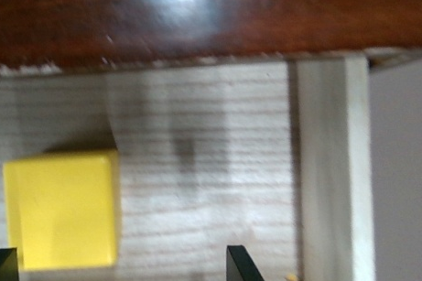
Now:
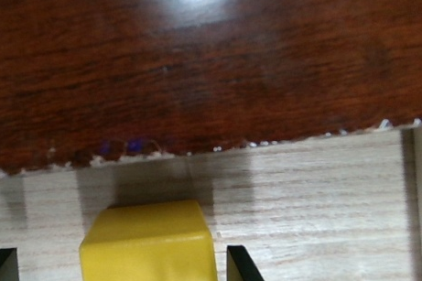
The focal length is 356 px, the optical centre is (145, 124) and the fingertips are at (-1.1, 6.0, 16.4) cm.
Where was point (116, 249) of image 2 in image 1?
[34, 167]
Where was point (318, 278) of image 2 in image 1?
[216, 223]
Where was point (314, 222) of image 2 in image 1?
[215, 175]
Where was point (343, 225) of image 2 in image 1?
[239, 179]
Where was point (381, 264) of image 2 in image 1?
[268, 213]
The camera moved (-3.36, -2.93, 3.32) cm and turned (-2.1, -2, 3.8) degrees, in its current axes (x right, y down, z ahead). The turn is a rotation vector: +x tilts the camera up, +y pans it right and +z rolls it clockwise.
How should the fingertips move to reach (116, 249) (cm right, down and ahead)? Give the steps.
Same point in image 1: (34, 167)
Lens distortion: small
Without the rotation = (34, 167) rotated by (2.1, 2, -3.8) degrees = (51, 160)
Shift in y = 160 - 249 = -89 px
Pixels from centre = 160 - 124 = 36 px
Depth = (focal length · move down - pixels from centre · move ahead) / shift = (356 · (-2.93) - 36 · 3.32) / (-89) = (-1043.08 - 119.52) / (-89) = -1162.6 / (-89) = 13.1 cm
Right of the camera = (x - centre x) · depth / focal length = (116 - 145) · 13.1 / 356 = -1.1 cm
Down from the camera = (y - centre y) · depth / focal length = (249 - 124) · 13.1 / 356 = 4.6 cm
From the fingertips = (right, down, depth) - fingertips = (-1.1, 4.6, 13.1) - (-1.1, 6.0, 16.4) = (0.0, -1.4, -3.3) cm
If I closed now, would that point be between the fingertips? maybe
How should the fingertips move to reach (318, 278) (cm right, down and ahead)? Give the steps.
Same point in image 1: (216, 223)
Lens distortion: small
Without the rotation = (216, 223) rotated by (2.1, 2, -3.8) degrees = (234, 205)
Shift in x = 234 - 318 = -84 px
Pixels from centre = 234 - 145 = 89 px
Depth = (focal length · move right - pixels from centre · move ahead) / shift = (356 · (-3.36) - 89 · 3.32) / (-84) = (-1196.16 - 295.48) / (-84) = -1491.64 / (-84) = 17.8 cm
Right of the camera ≈ 8.8 cm
Down from the camera ≈ 7.9 cm
From the fingertips = (right, down, depth) - fingertips = (8.8, 7.9, 17.8) - (-1.1, 6.0, 16.4) = (9.9, 1.9, 1.4) cm
If I closed now, would that point be between the fingertips? no
